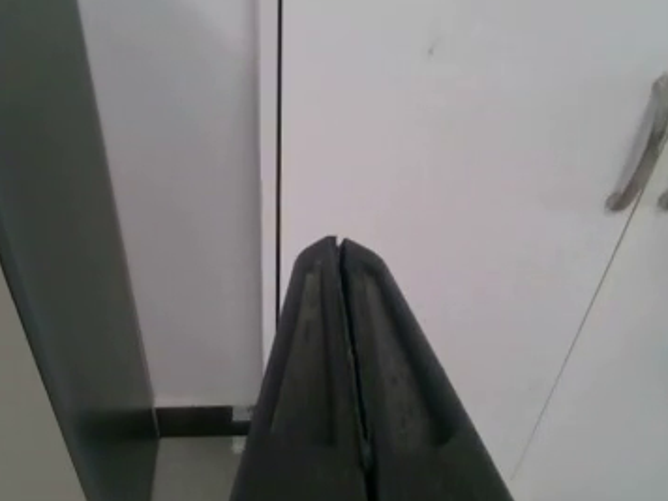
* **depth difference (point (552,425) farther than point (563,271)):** 5.4 inches
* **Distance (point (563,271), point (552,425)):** 8.0 inches
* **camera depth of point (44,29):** 15.6 inches
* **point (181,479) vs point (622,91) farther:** point (181,479)
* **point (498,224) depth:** 15.0 inches
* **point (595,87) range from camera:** 12.9 inches
